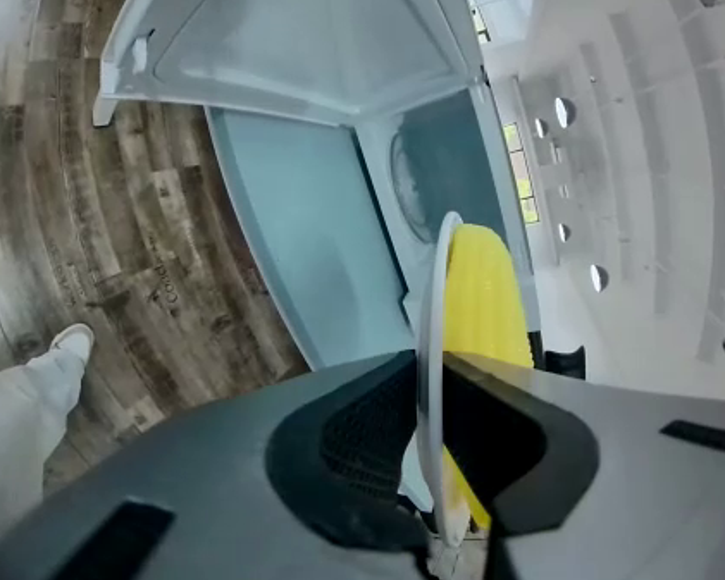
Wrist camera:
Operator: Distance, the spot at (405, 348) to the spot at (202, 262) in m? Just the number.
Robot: 0.814
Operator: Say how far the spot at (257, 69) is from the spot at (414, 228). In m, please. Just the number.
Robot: 0.369
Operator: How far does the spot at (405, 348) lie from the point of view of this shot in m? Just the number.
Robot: 0.514
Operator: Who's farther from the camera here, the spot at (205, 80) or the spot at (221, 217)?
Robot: spot at (221, 217)
